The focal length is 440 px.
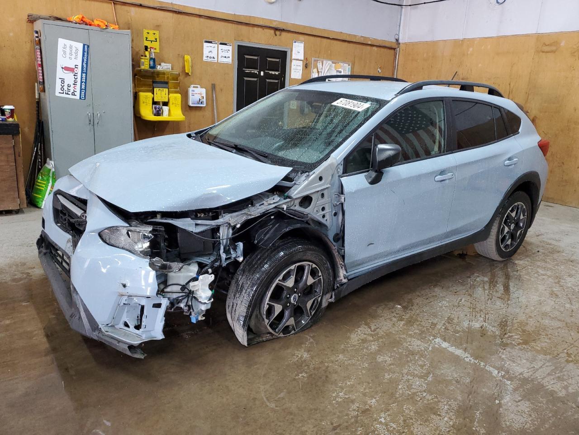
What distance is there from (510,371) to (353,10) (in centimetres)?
687

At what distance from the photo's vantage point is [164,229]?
2.24 metres

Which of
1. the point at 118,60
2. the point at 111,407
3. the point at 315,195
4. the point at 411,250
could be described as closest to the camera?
the point at 111,407

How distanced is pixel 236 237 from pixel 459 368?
1461 mm

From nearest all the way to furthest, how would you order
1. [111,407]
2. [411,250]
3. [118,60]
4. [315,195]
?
[111,407] < [315,195] < [411,250] < [118,60]

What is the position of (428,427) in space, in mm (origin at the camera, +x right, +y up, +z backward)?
(644, -973, -2020)

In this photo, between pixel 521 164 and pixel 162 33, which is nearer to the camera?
pixel 521 164

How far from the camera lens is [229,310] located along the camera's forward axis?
2.38 m

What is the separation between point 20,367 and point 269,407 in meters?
1.31

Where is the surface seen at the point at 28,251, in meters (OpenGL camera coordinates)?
(-2.21, -0.29, -3.68)

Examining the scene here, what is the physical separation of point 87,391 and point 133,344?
0.37m

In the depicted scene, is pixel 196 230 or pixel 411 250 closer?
pixel 196 230

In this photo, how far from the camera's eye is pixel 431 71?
814cm

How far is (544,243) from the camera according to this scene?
466 cm

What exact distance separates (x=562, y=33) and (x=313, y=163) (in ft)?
19.2

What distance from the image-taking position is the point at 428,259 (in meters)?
4.03

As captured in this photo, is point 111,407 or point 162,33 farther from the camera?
point 162,33

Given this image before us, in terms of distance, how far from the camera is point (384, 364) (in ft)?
8.07

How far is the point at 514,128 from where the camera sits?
11.9 feet

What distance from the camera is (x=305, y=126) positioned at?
286 cm

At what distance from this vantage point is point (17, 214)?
470 cm

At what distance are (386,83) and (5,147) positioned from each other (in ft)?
12.8

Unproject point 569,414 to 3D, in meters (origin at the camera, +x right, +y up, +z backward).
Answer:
(1.39, -0.98, -2.16)
